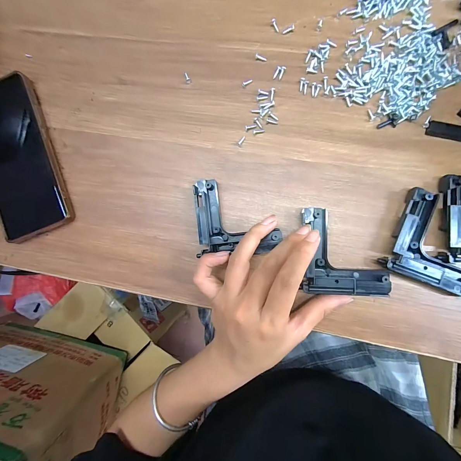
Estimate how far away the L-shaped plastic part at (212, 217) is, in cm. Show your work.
Endpoints: (197, 233), (282, 233)
Real size ≈ 7.9 cm
Size in the image = 282 - 197 = 85 px
Focal length ≈ 230 px
Distance from the camera = focal length * real size / size in the image = 230 * 7.9 / 85 = 21.4 cm
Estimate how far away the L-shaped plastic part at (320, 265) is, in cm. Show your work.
Endpoints: (301, 285), (391, 285)
Real size ≈ 7.9 cm
Size in the image = 391 - 301 = 90 px
Distance from the camera = focal length * real size / size in the image = 230 * 7.9 / 90 = 20.2 cm
